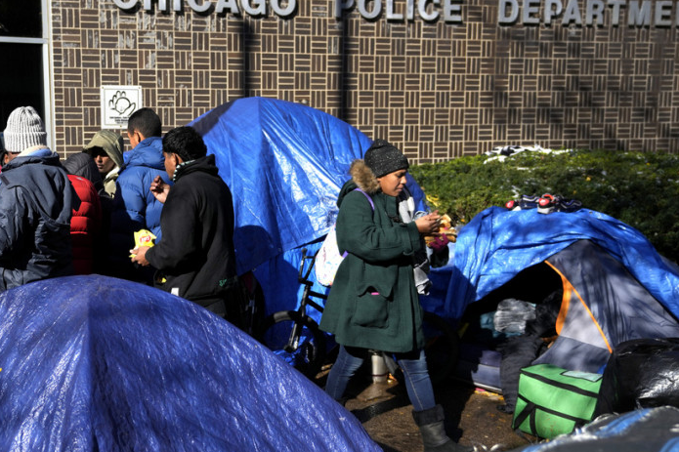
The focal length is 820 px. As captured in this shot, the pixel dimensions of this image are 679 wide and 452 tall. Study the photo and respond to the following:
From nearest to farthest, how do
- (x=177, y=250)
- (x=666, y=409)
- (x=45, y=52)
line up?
(x=666, y=409) < (x=177, y=250) < (x=45, y=52)

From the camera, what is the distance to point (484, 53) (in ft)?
35.0

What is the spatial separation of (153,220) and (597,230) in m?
2.98

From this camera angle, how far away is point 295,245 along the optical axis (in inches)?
238

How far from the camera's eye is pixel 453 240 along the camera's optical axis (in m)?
5.86

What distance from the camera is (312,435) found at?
294 centimetres

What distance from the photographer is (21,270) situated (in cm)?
401

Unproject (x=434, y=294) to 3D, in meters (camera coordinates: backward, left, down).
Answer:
(-6.06, -0.69, 0.50)

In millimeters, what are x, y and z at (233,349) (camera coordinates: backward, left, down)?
(-2968, 387, 447)

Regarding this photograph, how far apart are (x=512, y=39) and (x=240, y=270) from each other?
633 centimetres

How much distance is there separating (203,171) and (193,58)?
517cm

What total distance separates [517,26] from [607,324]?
20.9 feet

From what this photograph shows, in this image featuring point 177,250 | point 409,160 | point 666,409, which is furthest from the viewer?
point 409,160

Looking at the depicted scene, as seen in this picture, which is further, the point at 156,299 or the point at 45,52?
the point at 45,52

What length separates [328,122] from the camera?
22.0 feet

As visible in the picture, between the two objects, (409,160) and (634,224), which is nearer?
(634,224)

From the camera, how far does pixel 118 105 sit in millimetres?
9041

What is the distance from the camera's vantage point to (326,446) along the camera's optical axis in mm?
2947

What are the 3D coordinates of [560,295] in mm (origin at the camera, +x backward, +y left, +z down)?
(-5909, -1572, 493)

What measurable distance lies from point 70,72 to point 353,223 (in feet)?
18.6

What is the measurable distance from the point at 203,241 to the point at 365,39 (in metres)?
6.20

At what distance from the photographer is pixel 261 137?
6.34 metres

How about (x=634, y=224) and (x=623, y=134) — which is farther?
(x=623, y=134)
